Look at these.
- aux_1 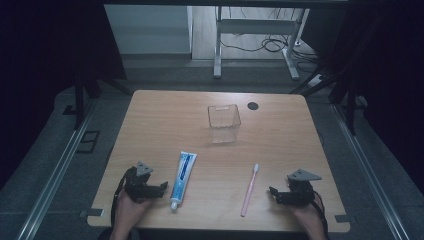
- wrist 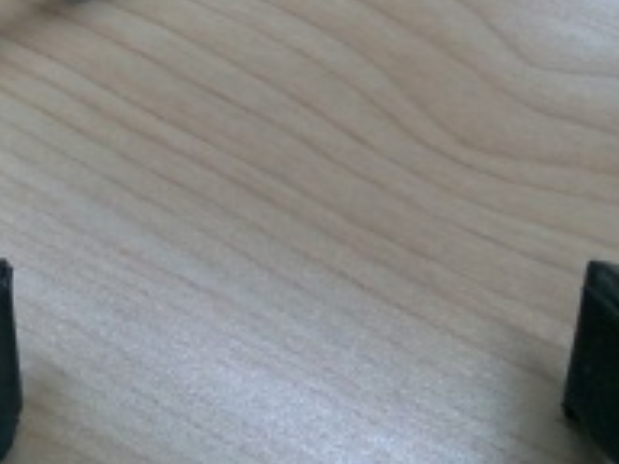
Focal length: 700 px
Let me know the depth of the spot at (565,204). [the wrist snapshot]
Roughly 12.5 cm.
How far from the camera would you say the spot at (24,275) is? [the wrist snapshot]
Roughly 10.9 cm.
